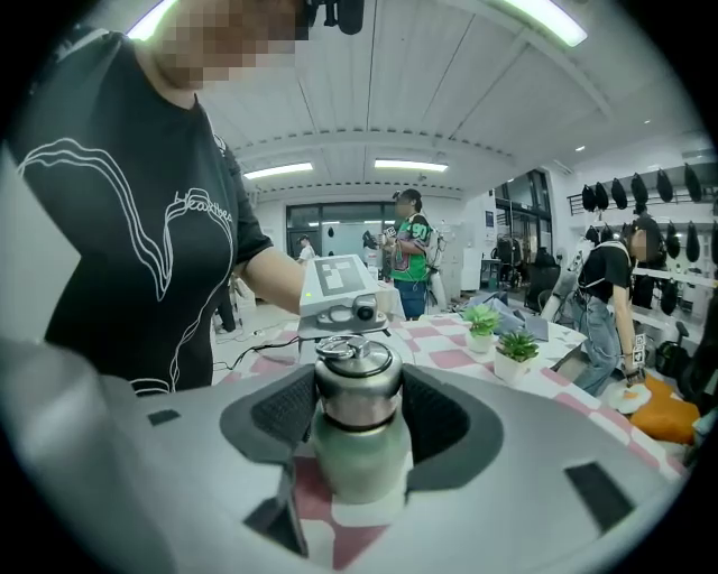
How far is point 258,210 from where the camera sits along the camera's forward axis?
155.25 inches

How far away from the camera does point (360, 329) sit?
0.592 ft

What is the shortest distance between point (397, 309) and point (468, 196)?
4.146m

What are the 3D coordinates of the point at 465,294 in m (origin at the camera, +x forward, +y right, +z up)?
(3.823, 2.673, -0.243)

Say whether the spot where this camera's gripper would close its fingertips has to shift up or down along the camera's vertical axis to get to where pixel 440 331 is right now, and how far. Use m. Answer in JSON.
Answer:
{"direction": "down", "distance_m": 0.075}

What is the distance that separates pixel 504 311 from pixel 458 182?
13.066ft

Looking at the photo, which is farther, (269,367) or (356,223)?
(356,223)

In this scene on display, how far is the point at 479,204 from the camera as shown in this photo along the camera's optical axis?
3760 mm

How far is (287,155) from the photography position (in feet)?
7.712

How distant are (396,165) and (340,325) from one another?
285.7cm

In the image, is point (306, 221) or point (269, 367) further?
point (306, 221)

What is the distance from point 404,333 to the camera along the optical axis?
17.08 inches

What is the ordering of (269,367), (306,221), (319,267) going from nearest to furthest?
(319,267) → (269,367) → (306,221)

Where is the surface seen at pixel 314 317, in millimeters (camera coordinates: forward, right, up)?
(183, -48, -37)

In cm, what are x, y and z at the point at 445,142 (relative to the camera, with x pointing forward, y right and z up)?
(190.7, 130.3, 210.6)

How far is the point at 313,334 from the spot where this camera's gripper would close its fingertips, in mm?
73

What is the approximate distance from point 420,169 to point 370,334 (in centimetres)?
383.8

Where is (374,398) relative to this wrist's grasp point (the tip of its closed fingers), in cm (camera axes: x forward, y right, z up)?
(-3.3, 1.5, -0.3)

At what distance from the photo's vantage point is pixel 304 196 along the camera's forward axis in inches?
155.02

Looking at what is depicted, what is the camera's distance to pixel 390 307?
1.333 metres

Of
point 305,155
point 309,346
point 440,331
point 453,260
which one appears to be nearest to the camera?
point 309,346

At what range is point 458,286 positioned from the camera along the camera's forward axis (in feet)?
12.215

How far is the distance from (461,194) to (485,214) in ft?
2.952

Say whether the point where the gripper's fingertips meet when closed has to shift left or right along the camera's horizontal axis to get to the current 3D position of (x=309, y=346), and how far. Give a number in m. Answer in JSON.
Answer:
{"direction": "left", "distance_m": 0.041}

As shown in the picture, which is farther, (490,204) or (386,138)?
(490,204)

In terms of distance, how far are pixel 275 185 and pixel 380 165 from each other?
8.710ft

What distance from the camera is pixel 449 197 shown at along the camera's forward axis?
3.770 metres
